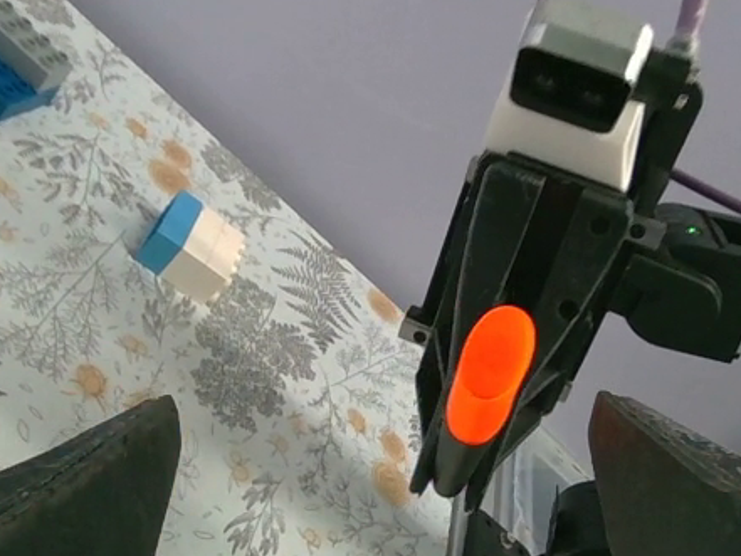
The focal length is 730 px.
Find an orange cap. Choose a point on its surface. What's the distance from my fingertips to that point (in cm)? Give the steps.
Where the fingertips would meet: pixel (384, 412), depth ≈ 14.9 cm
Orange cap: pixel (498, 351), depth ≈ 17.6 cm
Ahead = object depth - fingertip depth = 17.6 - 14.9 = 2.7 cm
Right of the fingertips ≈ 2.7 cm
Down from the fingertips ≈ -1.1 cm
Distance = √(ahead² + right² + down²) = √(2.7² + 2.7² + (-1.1)²) = 4.0 cm
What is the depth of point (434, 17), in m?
0.64
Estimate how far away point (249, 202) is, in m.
0.66
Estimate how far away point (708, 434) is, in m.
0.80
